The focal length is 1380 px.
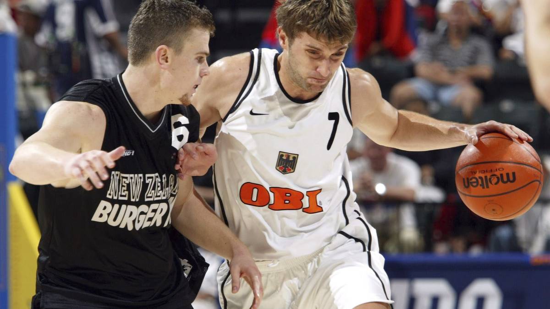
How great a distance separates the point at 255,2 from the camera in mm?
17766

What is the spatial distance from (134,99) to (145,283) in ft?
2.60

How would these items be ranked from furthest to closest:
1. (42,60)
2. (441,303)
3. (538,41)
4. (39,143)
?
(42,60) > (441,303) > (39,143) > (538,41)

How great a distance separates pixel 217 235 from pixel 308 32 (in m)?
1.05

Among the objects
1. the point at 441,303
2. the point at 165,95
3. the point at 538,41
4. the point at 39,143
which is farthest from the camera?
the point at 441,303

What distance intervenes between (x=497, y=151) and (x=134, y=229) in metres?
1.96

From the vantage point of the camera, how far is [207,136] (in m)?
15.5

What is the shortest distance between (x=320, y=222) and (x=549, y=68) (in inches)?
141

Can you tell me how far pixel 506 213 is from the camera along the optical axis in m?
6.78

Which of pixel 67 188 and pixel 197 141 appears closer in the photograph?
pixel 67 188

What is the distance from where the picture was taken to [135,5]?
1797 centimetres

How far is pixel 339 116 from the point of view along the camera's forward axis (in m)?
6.86

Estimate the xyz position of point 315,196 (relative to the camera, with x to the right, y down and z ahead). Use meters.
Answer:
(0.20, 0.21, 6.86)

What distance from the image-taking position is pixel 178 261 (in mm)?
6469

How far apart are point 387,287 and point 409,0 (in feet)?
33.1

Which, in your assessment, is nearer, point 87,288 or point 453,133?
point 87,288

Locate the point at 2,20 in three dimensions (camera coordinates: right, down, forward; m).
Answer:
(-1.95, -0.96, 9.90)

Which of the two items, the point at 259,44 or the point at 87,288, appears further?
the point at 259,44

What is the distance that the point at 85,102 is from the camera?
17.8 ft

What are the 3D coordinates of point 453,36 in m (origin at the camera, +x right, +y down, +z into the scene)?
(2.06, -1.36, 15.94)

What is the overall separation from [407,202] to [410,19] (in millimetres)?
5080

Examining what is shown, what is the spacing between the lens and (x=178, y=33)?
5.66 metres

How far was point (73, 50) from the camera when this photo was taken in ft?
47.2
